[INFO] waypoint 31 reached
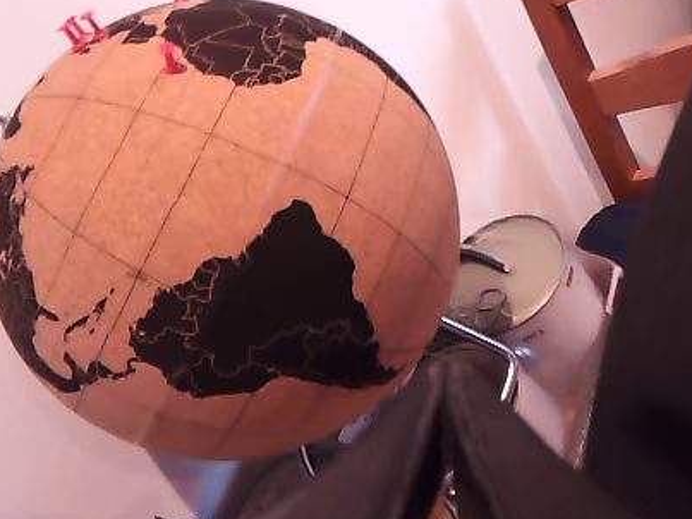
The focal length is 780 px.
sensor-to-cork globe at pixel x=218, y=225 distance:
313 mm
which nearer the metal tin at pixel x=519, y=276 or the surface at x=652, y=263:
the surface at x=652, y=263
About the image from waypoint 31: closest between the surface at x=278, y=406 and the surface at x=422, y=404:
the surface at x=422, y=404
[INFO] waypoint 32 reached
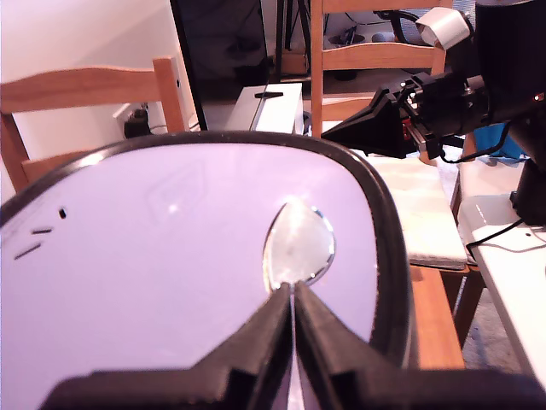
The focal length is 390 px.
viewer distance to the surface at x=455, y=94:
378 mm
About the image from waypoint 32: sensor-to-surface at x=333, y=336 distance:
92 mm
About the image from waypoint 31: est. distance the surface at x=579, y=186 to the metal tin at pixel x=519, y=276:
386 mm
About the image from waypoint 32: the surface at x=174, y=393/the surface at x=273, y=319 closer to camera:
the surface at x=174, y=393
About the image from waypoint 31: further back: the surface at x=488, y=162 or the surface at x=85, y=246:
the surface at x=488, y=162
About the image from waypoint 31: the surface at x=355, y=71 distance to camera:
358 mm
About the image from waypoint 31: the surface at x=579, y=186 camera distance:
856 mm
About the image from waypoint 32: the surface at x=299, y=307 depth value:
111 mm
